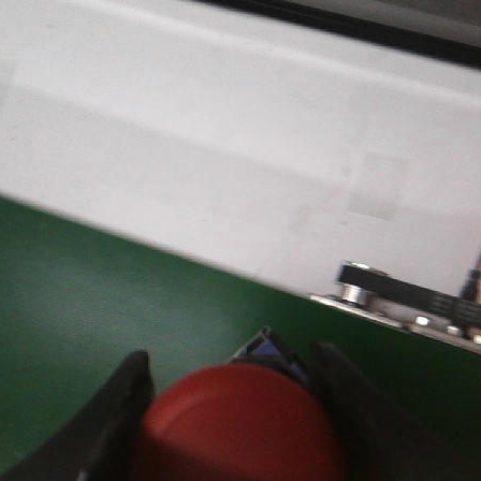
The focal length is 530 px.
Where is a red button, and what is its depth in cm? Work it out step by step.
Location: (242, 440)
Endpoints: (139, 439), (336, 439)
Span in pixels = 336 - 139 = 197 px
Real span ≈ 3.3 cm
Depth = focal length · real span / span in pixels = 530 · 3.3 / 197 = 8.9 cm
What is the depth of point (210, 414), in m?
0.086
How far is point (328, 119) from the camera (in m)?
0.344
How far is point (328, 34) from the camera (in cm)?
35.3
